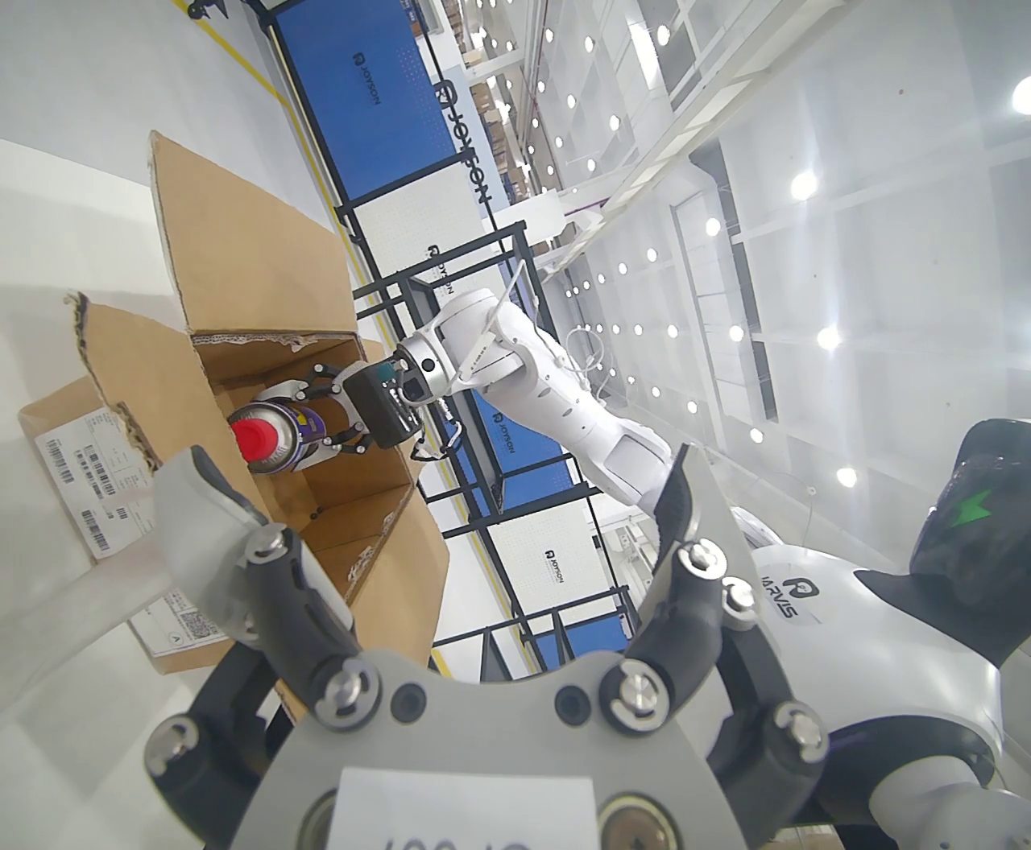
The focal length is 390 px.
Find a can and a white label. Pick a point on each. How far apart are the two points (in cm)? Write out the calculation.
Can: at (277, 435), depth ≈ 32.2 cm
White label: at (384, 810), depth ≈ 4.8 cm
Gap across the image ≈ 17.4 cm
Depth gap = 32.2 − 4.8 = 27.4 cm
Total distance = √(gap across the image² + depth gap²) = √(17.4² + 27.4²) = 32.5 cm
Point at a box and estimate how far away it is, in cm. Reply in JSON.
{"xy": [262, 284], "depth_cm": 30.8}
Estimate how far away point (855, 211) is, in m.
3.437
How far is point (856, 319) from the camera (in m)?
3.744
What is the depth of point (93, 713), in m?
0.235
